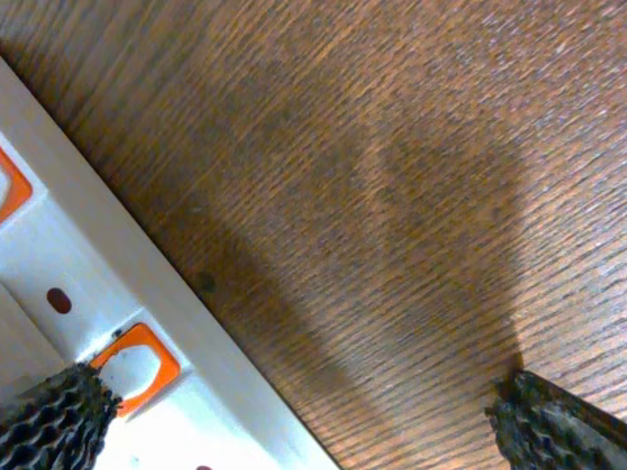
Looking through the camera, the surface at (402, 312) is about 0.103m away.
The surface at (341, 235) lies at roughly 0.102m from the camera.
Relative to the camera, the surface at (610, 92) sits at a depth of 0.078m.
